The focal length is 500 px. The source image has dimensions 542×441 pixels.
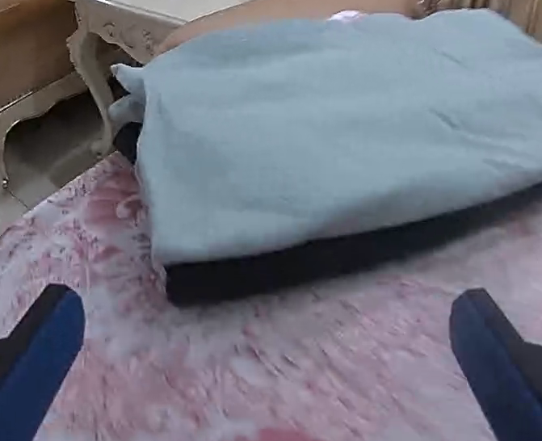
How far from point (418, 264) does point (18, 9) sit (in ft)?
3.635

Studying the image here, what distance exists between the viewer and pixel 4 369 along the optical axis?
0.081 m

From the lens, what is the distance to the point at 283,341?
249mm

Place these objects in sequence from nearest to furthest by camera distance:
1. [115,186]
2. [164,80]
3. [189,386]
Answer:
1. [189,386]
2. [164,80]
3. [115,186]

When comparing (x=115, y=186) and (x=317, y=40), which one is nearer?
(x=115, y=186)

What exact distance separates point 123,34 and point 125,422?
97.1 cm

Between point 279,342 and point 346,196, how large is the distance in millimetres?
81

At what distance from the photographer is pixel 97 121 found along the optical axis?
1.613 meters

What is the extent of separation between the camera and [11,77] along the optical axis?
44.85 inches

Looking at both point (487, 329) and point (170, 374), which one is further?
point (170, 374)

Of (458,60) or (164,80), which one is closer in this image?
(164,80)

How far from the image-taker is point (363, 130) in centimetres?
28.7

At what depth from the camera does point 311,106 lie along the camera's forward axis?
0.987 feet

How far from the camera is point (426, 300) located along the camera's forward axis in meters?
0.268

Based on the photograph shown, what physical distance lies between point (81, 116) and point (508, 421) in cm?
174.2

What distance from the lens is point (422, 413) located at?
0.726 ft

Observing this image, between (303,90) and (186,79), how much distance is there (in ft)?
0.257

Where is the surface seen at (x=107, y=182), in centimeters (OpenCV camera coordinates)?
(-11.0, -2.4, 32.4)

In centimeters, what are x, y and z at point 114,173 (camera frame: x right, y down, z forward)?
(-10.9, -3.1, 33.2)

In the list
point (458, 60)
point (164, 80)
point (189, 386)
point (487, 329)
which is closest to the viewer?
point (487, 329)

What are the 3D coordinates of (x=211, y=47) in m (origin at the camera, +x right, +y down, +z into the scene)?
(-0.045, -0.129, 0.354)

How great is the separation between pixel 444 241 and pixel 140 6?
2.792 feet

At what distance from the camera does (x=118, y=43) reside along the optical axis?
1046mm
